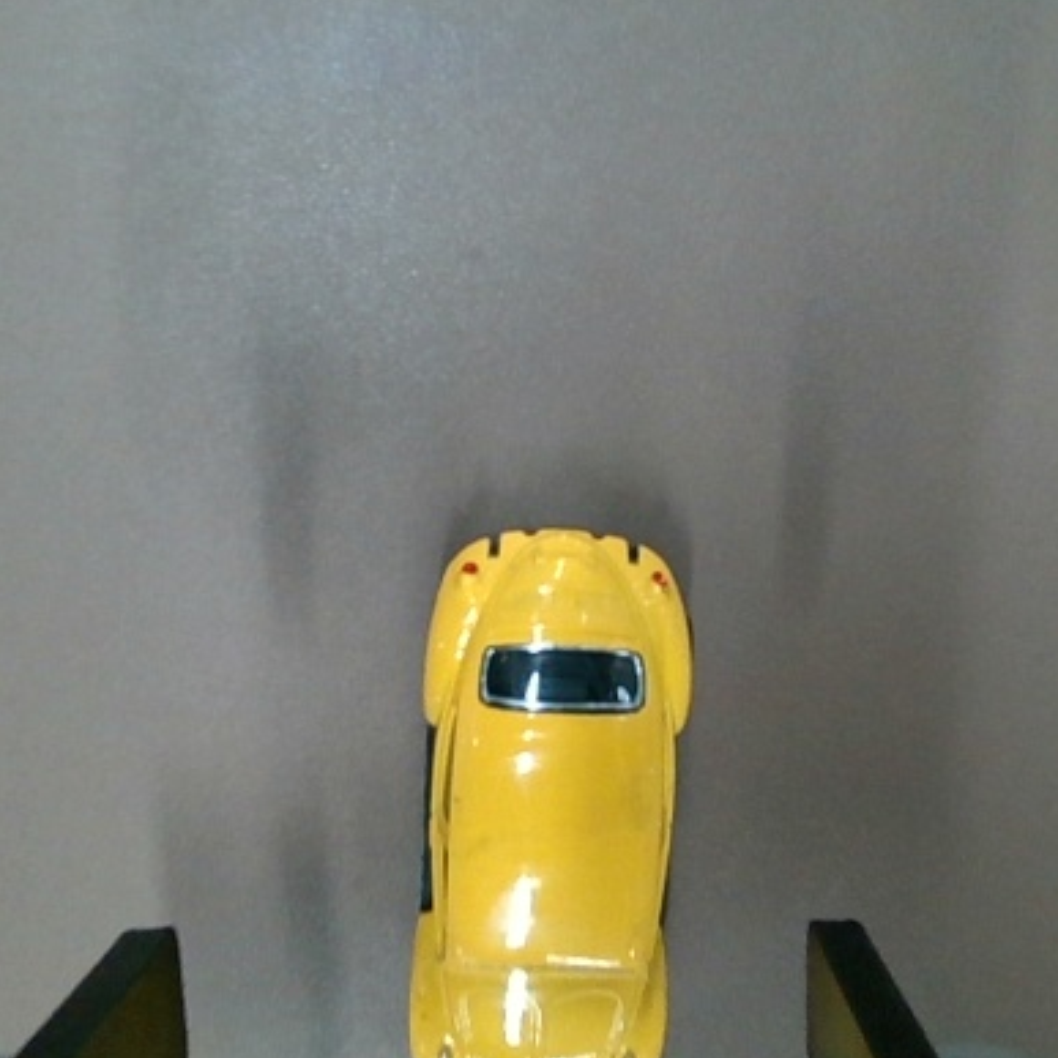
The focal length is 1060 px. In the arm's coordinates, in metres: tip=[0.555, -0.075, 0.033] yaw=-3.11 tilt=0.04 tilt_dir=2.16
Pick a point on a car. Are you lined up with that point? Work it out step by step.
Car: at (542, 810)
Going straight down, the gripper lands at: (503, 887)
Error right in the image ≈ 0.007 m
Error up in the image ≈ 0.014 m
Image right, in the arm's axes = (cos(yaw), sin(yaw)) = (cos(-3.11), sin(-3.11)) = (-1.000, -0.032)
Image up, in the arm's axes = (-sin(yaw), cos(yaw)) = (0.032, -1.000)
Move = error right × image right + error up × image up = 0.007 × (-1.000, -0.032) + 0.014 × (0.032, -1.000) = (-0.007, -0.014) m
New position = tip + move = (0.555, -0.075) + (-0.007, -0.014) = (0.548, -0.089) m
Length of the move = √((-0.007)² + (-0.014)²) = 0.016 m
Lined up (within 0.02 m)? 0.016 < 0.02, so yes
